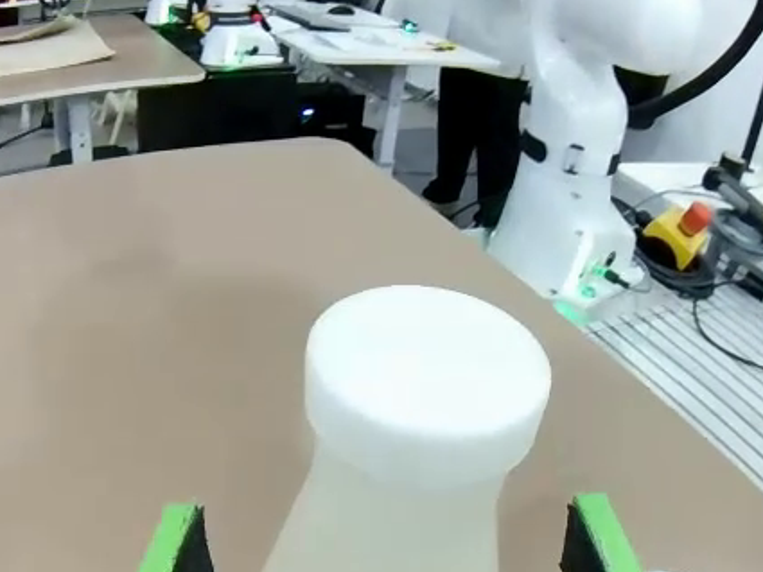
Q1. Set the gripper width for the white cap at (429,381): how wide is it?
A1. Roughly 4.5 centimeters.

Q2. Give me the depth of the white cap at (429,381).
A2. Approximately 11.9 centimeters.

